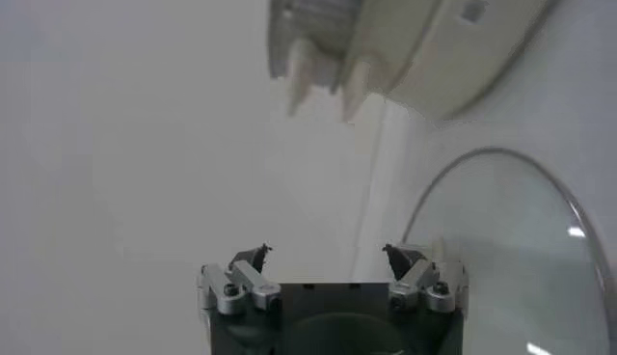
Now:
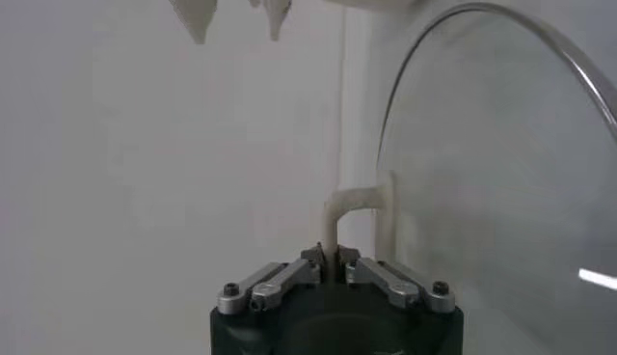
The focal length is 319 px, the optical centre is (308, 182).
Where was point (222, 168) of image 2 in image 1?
[256, 204]
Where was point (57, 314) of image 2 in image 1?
[92, 310]
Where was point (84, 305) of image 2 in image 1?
[116, 306]
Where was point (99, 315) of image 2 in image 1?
[127, 318]
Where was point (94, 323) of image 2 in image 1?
[121, 325]
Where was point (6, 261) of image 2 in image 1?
[62, 256]
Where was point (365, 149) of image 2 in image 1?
[384, 206]
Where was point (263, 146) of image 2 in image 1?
[295, 190]
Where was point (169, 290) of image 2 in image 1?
[191, 305]
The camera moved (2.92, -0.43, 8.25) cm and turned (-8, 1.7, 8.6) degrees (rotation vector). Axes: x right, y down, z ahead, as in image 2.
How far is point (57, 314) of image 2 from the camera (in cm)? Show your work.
In image 1: (92, 310)
Lens distortion: small
Without the rotation = (92, 310) rotated by (8, -1.7, -8.6) degrees = (107, 293)
Parallax in x = 107 - 57 = 50 px
Pixels from centre = 107 - 308 = -201 px
Depth = (focal length * move right - pixels from centre * move ahead) / parallax = (319 * 2.92 - (-201) * 8.25) / 50 = (931.48 - (-1658.25)) / 50 = 2589.73 / 50 = 51.8 cm
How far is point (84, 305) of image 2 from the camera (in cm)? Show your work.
In image 1: (116, 306)
Lens distortion: small
Without the rotation = (116, 306) rotated by (8, -1.7, -8.6) degrees = (130, 285)
Parallax in x = 130 - 84 = 46 px
Pixels from centre = 130 - 308 = -178 px
Depth = (focal length * move right - pixels from centre * move ahead) / parallax = (319 * 2.92 - (-178) * 8.25) / 46 = (931.48 - (-1468.5)) / 46 = 2399.98 / 46 = 52.2 cm
